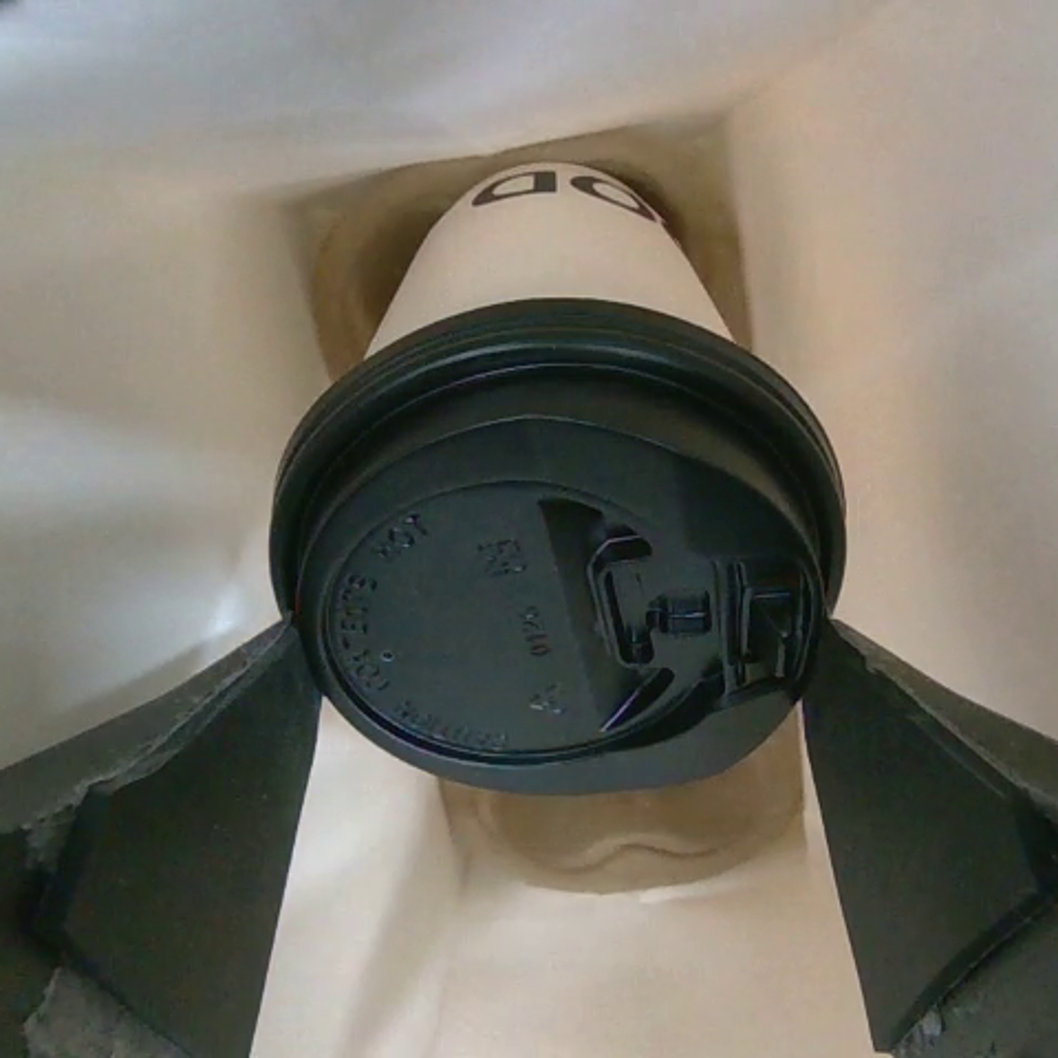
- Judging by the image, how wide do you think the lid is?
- My estimate is 8.2 centimeters.
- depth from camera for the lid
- Looks like 12.7 centimeters.
